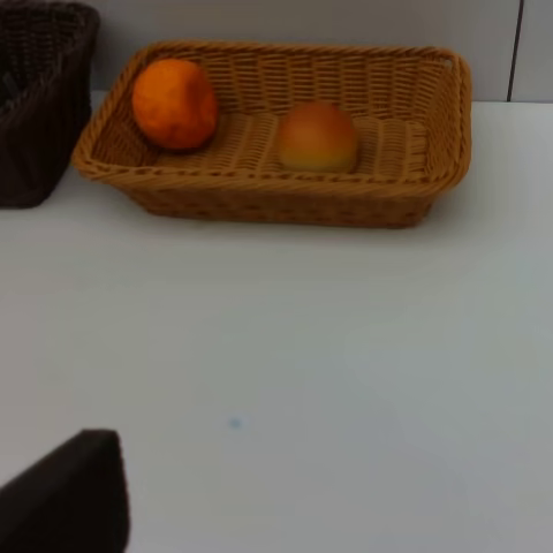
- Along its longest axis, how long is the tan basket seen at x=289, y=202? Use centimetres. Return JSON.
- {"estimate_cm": 29.4}
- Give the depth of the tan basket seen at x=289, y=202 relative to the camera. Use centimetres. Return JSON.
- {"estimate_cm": 51.2}
